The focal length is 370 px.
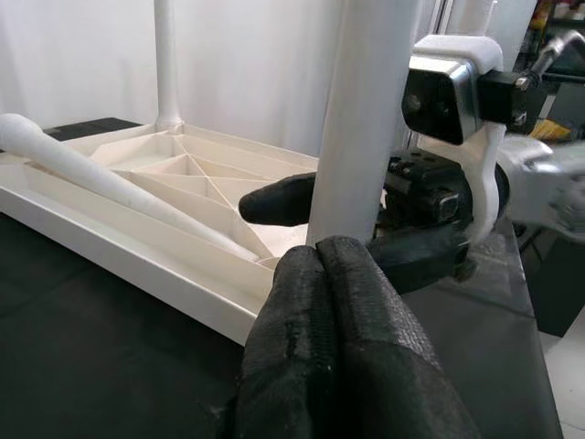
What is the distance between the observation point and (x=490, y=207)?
0.19m

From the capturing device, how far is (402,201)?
0.631 feet

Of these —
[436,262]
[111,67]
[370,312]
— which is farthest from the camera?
[111,67]

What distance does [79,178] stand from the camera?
352mm

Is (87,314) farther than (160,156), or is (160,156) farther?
(160,156)

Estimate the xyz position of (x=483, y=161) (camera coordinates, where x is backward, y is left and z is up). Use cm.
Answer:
(-18.4, -9.3, 2.9)

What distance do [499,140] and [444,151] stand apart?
2.6 centimetres

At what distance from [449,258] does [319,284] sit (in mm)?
111

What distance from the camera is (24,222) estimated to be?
343mm

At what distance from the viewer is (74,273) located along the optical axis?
309 mm

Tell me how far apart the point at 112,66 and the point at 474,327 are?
2.528ft

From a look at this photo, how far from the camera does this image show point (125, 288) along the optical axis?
0.30 meters

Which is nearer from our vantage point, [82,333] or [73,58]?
[82,333]

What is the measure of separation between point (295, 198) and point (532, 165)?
0.14 meters

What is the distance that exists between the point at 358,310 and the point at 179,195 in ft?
1.11

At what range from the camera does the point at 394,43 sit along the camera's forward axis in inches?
5.42

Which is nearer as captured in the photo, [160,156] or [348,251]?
[348,251]

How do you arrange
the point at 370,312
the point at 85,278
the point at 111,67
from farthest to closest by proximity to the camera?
the point at 111,67
the point at 85,278
the point at 370,312

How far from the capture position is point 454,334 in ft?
0.98

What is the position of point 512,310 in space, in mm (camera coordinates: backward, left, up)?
(-334, -195, -80)

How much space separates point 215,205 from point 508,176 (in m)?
0.24

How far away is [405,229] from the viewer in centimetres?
17.4

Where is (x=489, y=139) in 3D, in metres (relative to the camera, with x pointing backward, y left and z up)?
(-0.178, -0.093, 0.039)
